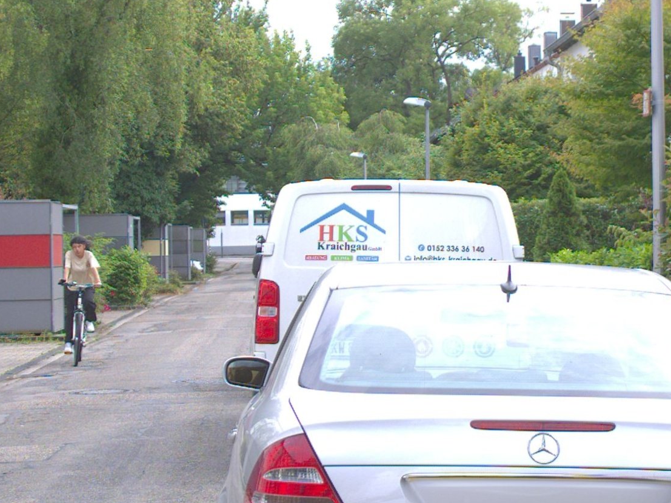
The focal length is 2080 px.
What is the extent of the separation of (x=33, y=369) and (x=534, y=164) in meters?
11.2

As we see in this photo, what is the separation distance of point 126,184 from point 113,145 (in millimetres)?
2773

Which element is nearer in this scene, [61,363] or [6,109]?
[61,363]

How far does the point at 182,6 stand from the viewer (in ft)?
177

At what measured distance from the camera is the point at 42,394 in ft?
71.6

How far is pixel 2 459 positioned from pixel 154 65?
34766 millimetres

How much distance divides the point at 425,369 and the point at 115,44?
141 ft

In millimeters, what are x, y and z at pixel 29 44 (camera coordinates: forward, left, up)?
(47375, 6961, 4675)

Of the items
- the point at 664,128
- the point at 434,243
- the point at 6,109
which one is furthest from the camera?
the point at 6,109

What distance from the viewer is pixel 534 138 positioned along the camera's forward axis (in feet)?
115

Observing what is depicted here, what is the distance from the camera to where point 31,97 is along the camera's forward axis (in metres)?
50.8

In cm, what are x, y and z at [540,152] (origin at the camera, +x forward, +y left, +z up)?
(3478, -343, 165)

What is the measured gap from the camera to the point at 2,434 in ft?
56.4

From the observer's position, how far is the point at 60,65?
48.9 metres

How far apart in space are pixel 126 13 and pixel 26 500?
37767 mm

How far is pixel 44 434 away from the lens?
1697 centimetres

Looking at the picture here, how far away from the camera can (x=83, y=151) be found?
164 ft

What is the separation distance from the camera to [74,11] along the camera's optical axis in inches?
1902

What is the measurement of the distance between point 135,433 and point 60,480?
3.20 m

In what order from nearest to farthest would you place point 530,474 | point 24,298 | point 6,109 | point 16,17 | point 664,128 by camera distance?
1. point 530,474
2. point 664,128
3. point 24,298
4. point 16,17
5. point 6,109

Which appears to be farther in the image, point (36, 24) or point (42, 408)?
point (36, 24)

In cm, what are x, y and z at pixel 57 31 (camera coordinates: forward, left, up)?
(4751, 633, 498)

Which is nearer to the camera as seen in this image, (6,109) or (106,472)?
(106,472)
